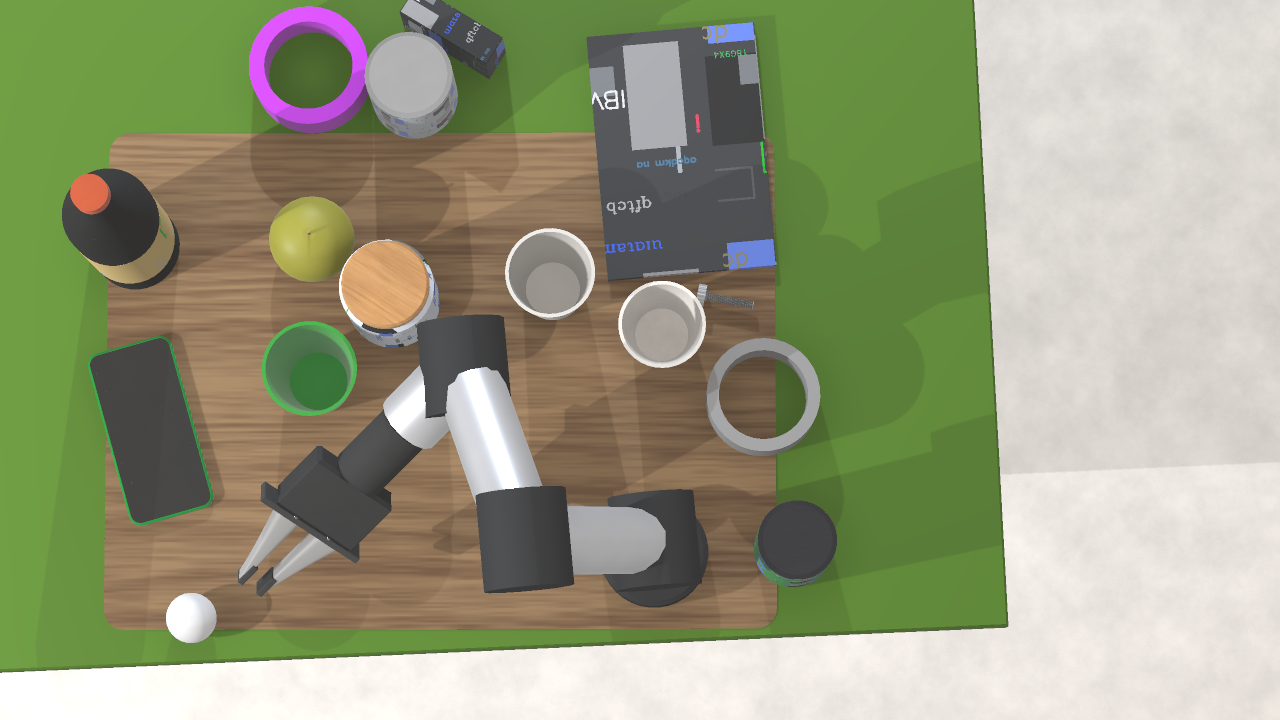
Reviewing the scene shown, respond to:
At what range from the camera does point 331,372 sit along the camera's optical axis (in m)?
3.505

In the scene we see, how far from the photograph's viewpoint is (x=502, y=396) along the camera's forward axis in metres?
3.238

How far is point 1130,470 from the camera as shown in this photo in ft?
14.125

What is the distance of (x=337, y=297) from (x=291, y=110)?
0.167 metres

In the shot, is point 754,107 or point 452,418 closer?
point 452,418

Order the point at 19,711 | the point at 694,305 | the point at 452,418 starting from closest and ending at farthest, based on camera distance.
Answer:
the point at 452,418 → the point at 694,305 → the point at 19,711

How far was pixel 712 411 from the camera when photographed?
3457mm

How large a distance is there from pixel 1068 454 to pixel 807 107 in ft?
2.920

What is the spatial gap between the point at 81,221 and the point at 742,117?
0.596 metres

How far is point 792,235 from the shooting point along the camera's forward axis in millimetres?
3523

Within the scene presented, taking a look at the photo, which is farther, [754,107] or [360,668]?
[360,668]

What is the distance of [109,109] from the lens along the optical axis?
3536mm

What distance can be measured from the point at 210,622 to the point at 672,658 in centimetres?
92.6

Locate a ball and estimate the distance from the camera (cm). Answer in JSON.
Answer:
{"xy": [191, 618], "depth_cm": 344.2}

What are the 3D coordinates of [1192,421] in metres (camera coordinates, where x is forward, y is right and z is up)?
(4.311, 0.585, -0.065)

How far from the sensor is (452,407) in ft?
10.622

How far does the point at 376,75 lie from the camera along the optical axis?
342.7 cm

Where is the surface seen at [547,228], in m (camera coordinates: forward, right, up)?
(3.412, -0.078, 0.110)
